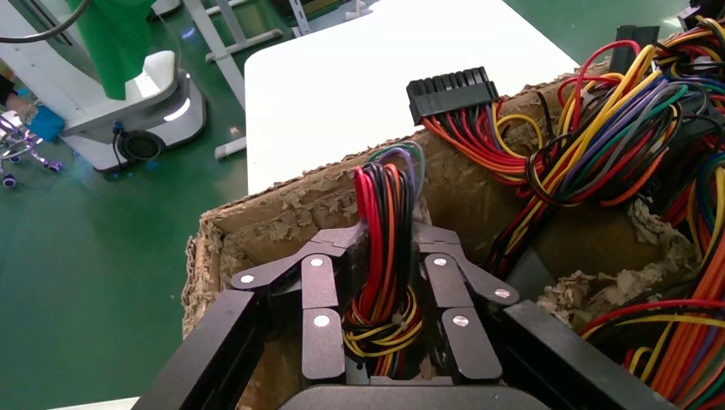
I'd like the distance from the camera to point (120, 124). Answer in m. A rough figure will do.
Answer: 1.7m
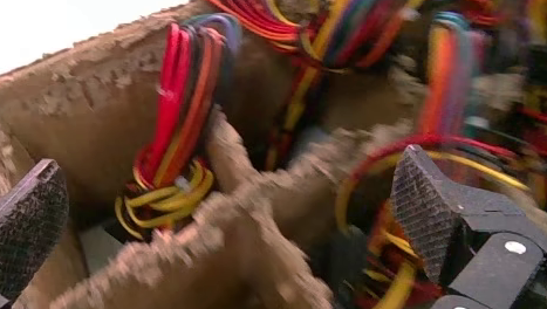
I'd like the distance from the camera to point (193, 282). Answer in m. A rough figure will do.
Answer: 0.2m
